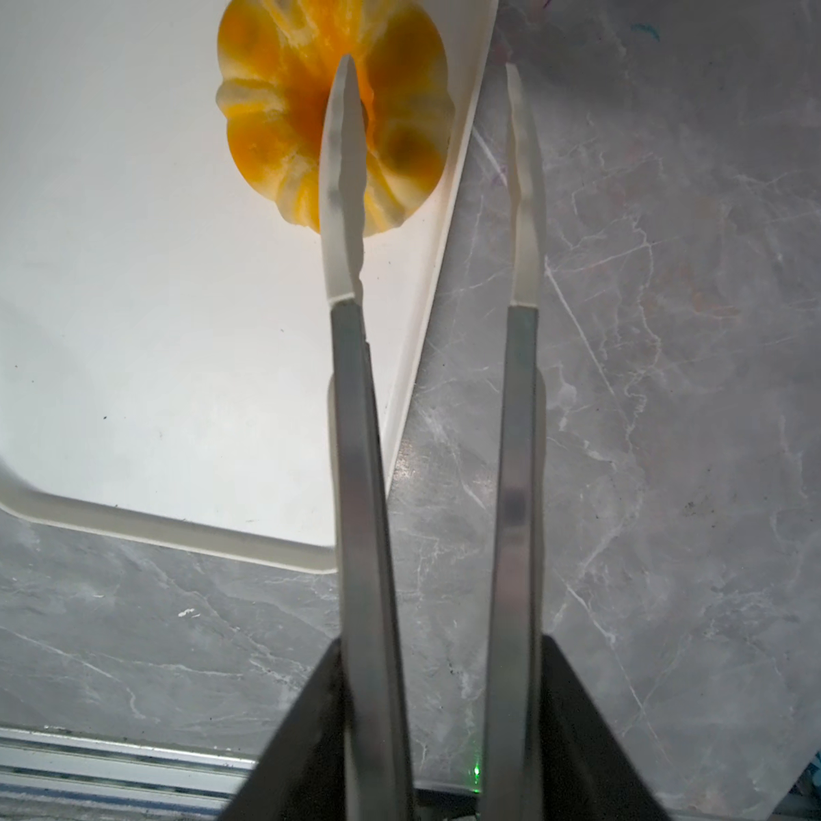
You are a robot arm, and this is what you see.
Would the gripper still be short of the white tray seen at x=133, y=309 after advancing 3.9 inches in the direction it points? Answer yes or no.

yes

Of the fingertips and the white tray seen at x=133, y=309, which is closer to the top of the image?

The white tray seen at x=133, y=309 is closer to the top edge than the fingertips.

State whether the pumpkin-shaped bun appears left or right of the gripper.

Left, I think.

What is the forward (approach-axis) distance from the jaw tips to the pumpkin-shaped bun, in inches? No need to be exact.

Looks like 5 inches.

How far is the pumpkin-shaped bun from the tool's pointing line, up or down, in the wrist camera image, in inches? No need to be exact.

Go 5 inches up.

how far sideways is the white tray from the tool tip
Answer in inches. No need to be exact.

Something like 6 inches left.

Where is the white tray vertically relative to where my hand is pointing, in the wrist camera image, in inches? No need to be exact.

Shift 1 inch up to line up.

